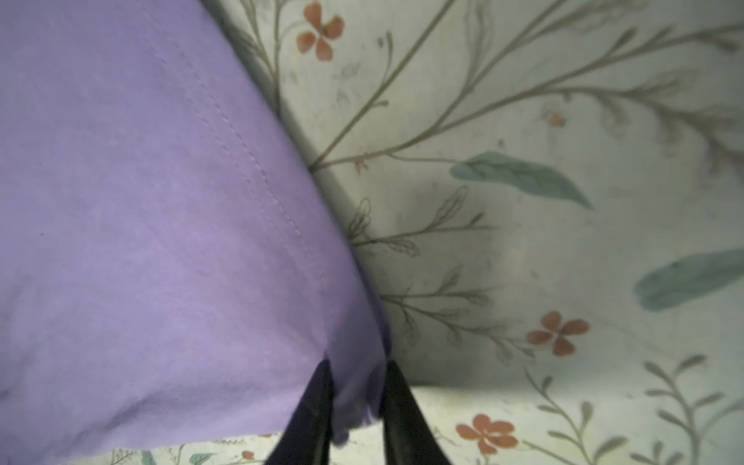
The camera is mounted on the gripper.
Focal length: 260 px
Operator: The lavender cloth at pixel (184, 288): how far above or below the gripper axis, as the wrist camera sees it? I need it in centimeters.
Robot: Up 2.6cm.
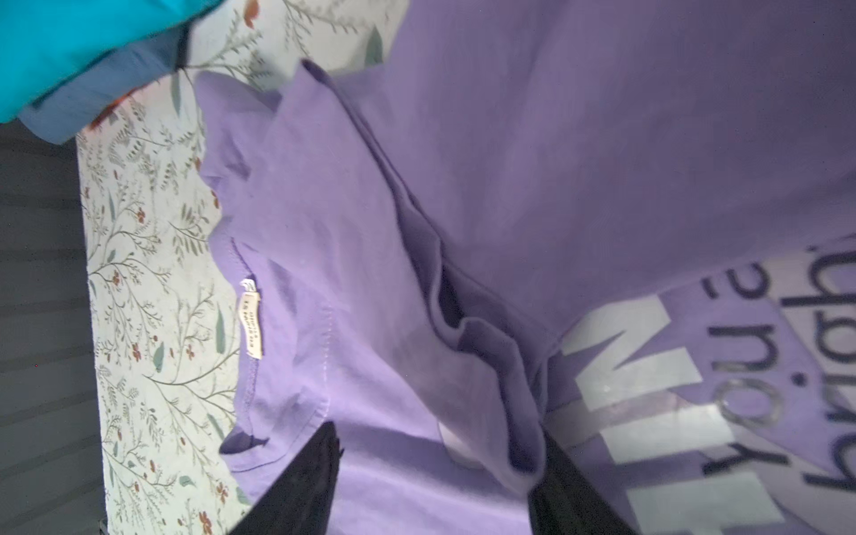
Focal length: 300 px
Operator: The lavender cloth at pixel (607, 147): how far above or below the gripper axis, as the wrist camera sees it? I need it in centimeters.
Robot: Up 7.8cm.
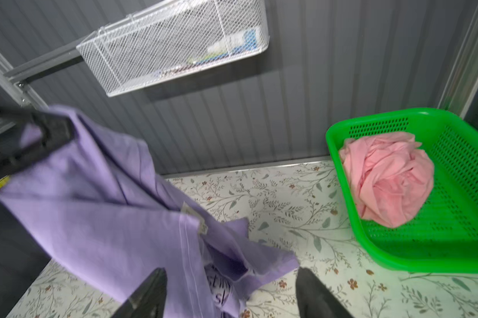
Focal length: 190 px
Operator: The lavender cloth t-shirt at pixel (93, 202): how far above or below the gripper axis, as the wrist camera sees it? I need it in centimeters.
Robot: Up 0.8cm.
